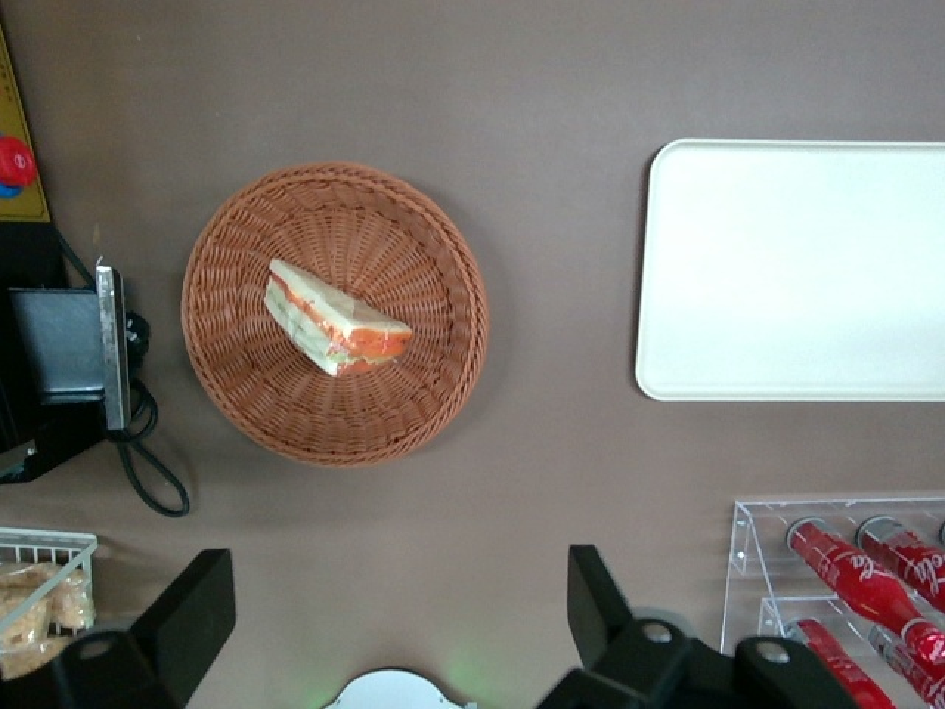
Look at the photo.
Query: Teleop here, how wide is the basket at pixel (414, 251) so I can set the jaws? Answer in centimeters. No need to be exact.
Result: ~29 centimeters
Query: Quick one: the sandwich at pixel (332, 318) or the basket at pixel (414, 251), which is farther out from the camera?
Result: The basket
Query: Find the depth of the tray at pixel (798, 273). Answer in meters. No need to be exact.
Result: ~0.60 meters
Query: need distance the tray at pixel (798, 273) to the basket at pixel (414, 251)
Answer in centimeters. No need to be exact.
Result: ~40 centimeters
